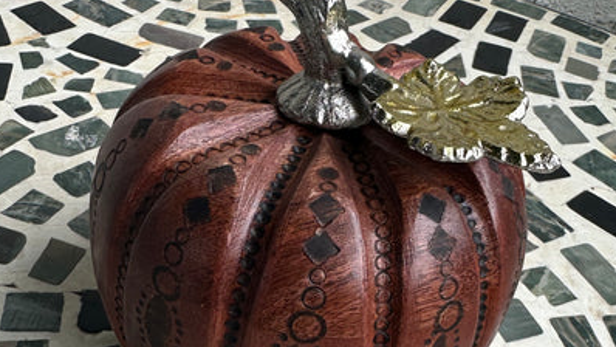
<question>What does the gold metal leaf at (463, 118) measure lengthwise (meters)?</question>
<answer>About 0.054 m.</answer>
